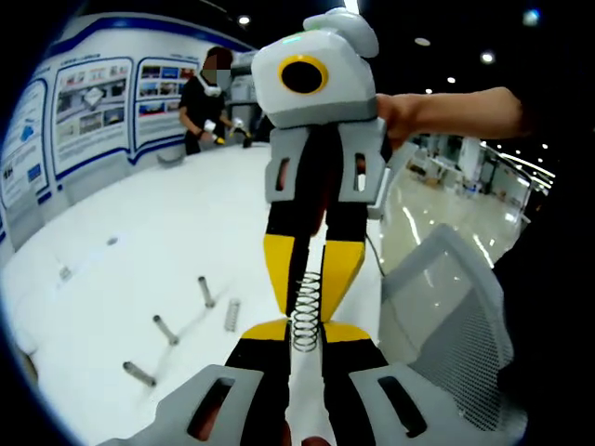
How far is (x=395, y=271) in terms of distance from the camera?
330mm

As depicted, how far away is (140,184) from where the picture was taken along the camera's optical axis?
0.643 m

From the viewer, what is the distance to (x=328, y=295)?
99mm

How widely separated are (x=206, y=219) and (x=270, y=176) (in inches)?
15.70

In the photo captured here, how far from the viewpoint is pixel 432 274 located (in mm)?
259

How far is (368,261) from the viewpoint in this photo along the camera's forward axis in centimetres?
39.3

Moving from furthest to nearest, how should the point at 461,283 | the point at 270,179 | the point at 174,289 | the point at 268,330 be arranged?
the point at 174,289 → the point at 461,283 → the point at 270,179 → the point at 268,330

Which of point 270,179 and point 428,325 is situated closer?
point 270,179

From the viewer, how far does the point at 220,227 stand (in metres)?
0.441

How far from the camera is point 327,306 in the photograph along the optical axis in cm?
9.9

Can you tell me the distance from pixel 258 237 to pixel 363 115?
35.7 centimetres

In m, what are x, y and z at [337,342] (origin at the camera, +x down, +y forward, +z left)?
(0.053, 0.079, -0.017)

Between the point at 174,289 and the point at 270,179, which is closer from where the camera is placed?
the point at 270,179

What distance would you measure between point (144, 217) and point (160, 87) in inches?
84.62

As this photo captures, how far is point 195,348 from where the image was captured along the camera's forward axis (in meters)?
0.193

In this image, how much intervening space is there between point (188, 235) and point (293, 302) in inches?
15.02

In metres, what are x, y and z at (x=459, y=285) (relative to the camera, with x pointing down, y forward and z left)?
(0.081, 0.200, -0.221)

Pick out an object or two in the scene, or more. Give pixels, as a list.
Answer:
- spring (306, 305)
